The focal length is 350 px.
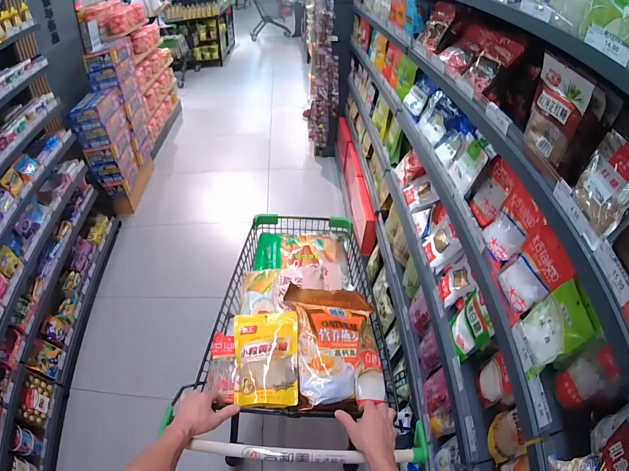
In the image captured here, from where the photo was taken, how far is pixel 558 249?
1.851 feet

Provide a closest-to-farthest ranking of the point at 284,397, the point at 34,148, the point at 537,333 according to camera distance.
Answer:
the point at 537,333 → the point at 284,397 → the point at 34,148

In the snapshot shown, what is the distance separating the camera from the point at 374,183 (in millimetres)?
1816

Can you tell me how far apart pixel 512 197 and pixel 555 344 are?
1.207 ft

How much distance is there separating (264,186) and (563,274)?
231.3 centimetres

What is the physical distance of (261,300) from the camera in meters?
0.976

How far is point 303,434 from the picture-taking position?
132.0 centimetres

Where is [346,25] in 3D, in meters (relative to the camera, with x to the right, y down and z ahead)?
(0.256, -1.493, 2.115)

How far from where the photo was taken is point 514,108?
2.510ft

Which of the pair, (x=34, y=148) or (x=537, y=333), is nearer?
(x=537, y=333)

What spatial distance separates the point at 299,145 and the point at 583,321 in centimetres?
276.8

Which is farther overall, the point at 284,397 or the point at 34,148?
the point at 34,148

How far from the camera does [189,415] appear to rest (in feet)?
1.789

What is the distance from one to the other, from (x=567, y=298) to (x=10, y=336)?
6.209ft

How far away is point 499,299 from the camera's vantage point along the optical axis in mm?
675

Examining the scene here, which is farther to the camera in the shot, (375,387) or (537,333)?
(375,387)

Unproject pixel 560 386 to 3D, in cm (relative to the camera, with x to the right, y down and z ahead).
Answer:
(49.4, 27.3, 50.4)

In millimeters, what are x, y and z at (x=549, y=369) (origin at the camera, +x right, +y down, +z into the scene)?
(501, 258, 561)

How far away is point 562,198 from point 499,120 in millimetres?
248

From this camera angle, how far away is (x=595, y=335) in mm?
440

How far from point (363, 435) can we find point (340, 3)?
2.456 metres

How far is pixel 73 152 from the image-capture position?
1.724 meters

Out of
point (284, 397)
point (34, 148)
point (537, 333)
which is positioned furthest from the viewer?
point (34, 148)
